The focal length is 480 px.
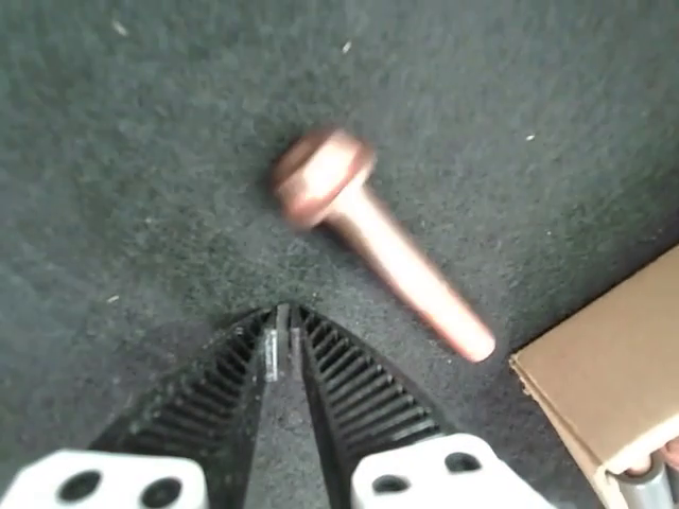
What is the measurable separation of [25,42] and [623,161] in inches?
5.90

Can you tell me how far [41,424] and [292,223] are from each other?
0.086m

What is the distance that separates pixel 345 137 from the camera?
107 mm

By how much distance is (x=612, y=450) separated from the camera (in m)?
0.117

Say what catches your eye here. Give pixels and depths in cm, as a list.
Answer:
- desk [127,138]: 10.6 cm
- copper-coloured bolt [372,243]: 11.9 cm

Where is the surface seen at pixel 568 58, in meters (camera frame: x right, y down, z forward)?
(0.060, -0.047, 0.122)

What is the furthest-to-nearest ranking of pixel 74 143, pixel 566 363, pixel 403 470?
pixel 566 363 > pixel 74 143 > pixel 403 470

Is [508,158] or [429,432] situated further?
[508,158]

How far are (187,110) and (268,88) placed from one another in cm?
1.9

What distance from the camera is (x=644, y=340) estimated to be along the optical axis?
134 millimetres

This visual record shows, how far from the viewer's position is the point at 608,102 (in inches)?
5.08

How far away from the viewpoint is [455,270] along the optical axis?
140mm

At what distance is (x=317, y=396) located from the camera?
99 mm

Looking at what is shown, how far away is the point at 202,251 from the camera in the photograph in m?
0.119

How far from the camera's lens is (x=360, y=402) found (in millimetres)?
95

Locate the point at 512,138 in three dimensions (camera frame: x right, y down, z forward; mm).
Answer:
(48, -28, 127)

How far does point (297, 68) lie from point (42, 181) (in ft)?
0.199

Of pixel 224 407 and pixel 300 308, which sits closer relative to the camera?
pixel 224 407
